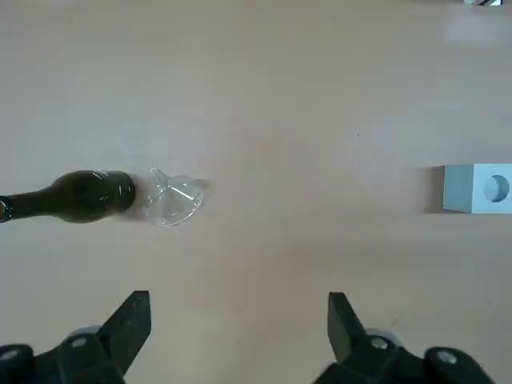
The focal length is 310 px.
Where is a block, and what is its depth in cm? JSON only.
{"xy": [477, 188], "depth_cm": 55.4}
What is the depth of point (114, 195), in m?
0.518
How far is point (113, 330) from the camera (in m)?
0.107
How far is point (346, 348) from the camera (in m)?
0.109
